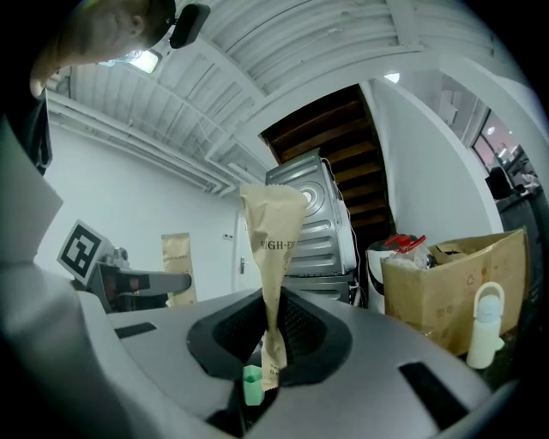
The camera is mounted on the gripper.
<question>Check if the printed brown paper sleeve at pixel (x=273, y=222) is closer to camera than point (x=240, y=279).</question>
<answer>yes</answer>
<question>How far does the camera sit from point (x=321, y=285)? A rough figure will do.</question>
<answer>0.6 meters</answer>
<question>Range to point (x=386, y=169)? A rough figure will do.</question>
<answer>1.3 meters</answer>
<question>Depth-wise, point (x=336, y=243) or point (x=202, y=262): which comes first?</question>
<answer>point (x=336, y=243)</answer>
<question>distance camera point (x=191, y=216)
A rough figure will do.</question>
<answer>1.8 meters</answer>
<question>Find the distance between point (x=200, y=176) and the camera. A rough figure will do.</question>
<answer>1.7 meters</answer>
